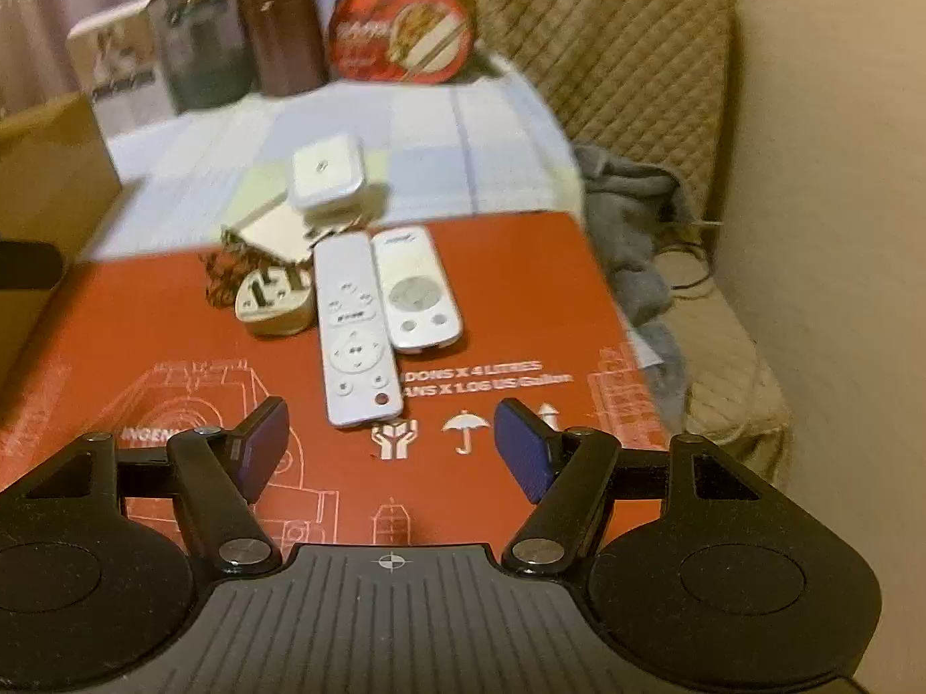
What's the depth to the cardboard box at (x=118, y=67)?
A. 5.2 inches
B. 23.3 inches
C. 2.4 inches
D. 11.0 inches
B. 23.3 inches
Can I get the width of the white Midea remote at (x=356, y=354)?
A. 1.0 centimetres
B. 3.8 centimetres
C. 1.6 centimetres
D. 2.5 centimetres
B. 3.8 centimetres
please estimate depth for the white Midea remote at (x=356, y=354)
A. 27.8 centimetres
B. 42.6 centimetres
A. 27.8 centimetres
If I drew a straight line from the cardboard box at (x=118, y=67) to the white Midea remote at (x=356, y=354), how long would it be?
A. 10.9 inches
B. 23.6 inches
B. 23.6 inches
